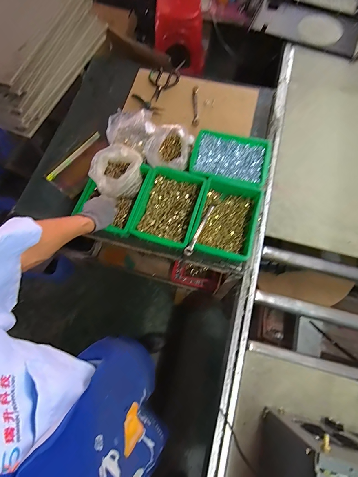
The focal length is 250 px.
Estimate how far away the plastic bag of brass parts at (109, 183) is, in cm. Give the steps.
Edge pixels: (87, 174), (141, 174)
Real size across the line of sight: about 16.5 cm
Apparent size = 141 - 87 = 54 px
Depth = focal length * real size / apparent size = 250 * 16.5 / 54 = 76.4 cm
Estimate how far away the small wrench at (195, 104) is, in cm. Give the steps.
Edge pixels: (195, 85), (195, 127)
Real size across the line of sight: about 16.1 cm
Apparent size = 127 - 85 = 42 px
Depth = focal length * real size / apparent size = 250 * 16.1 / 42 = 95.8 cm
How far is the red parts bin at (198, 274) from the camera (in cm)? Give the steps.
Edge pixels: (171, 269), (219, 285)
Real size across the line of sight: about 21.7 cm
Apparent size = sqrt((219 - 171)^2 + (285 - 269)^2) = 51 px
Depth = focal length * real size / apparent size = 250 * 21.7 / 51 = 106.4 cm
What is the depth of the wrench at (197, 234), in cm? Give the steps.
Edge pixels: (211, 205), (185, 256)
Real size across the line of sight: about 17.3 cm
Apparent size = sqrt((211 - 185)^2 + (256 - 205)^2) = 57 px
Depth = focal length * real size / apparent size = 250 * 17.3 / 57 = 75.9 cm
